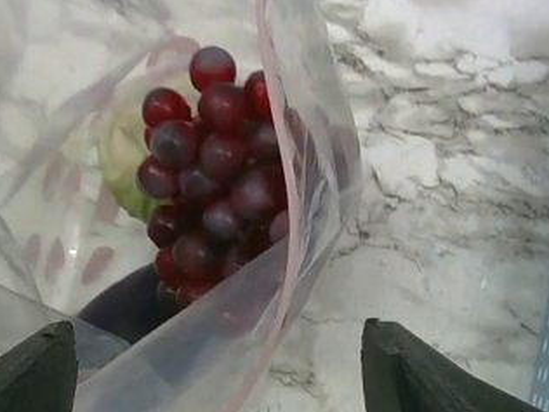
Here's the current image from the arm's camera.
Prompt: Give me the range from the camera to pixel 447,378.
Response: About 10.6 centimetres

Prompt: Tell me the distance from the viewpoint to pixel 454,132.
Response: About 41.7 centimetres

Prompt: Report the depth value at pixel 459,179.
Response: About 41.2 centimetres

